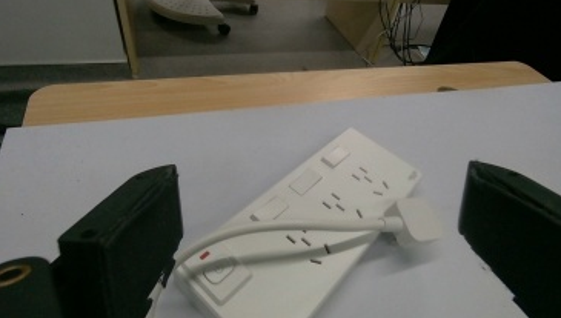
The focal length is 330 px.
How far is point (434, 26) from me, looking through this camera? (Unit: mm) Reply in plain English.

The depth of point (434, 26) is 1852 mm.

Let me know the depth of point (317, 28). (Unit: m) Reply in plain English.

Point (317, 28) has a depth from the camera of 2.047 m.

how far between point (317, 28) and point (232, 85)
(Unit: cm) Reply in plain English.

The distance of point (317, 28) from point (232, 85) is about 178.1 cm.

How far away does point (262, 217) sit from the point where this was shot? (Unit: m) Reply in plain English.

Measured from the camera, point (262, 217) is 0.244 m away.

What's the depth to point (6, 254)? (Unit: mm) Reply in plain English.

In this image, the depth of point (6, 254) is roughly 226 mm.

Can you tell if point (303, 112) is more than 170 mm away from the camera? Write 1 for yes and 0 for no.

1

